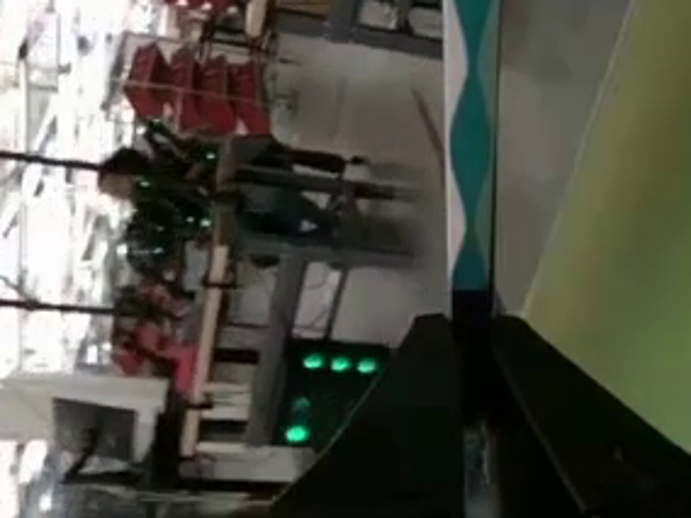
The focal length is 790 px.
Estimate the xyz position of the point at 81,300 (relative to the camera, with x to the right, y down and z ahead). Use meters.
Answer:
(-1.407, 0.217, 4.381)

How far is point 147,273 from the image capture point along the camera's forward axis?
3.899 meters

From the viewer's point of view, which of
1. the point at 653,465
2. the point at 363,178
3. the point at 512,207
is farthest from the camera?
the point at 363,178

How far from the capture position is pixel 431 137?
3.598 m

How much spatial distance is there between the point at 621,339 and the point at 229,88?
4.340m

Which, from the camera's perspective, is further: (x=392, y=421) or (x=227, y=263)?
(x=227, y=263)

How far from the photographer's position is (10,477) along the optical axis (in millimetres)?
4432

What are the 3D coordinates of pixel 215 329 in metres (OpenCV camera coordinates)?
(-0.601, 0.326, 3.785)

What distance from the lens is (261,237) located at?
367.7 cm

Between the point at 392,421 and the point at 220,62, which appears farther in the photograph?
the point at 220,62

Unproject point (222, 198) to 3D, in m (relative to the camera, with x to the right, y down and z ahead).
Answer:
(-0.552, -0.280, 3.652)

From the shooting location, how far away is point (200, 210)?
3.712 meters

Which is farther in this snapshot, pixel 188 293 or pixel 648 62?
pixel 188 293

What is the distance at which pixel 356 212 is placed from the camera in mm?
3919

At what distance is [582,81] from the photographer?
2.213m

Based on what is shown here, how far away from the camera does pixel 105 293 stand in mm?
4387

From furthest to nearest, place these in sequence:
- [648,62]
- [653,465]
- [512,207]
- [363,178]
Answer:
[363,178] → [512,207] → [648,62] → [653,465]

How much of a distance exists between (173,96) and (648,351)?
14.479 ft

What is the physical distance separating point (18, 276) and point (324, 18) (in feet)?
7.457

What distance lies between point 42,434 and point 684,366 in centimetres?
458.8

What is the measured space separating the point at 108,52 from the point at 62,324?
1.516 m

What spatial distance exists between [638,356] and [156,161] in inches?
147.43

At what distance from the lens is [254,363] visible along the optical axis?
376.7 centimetres
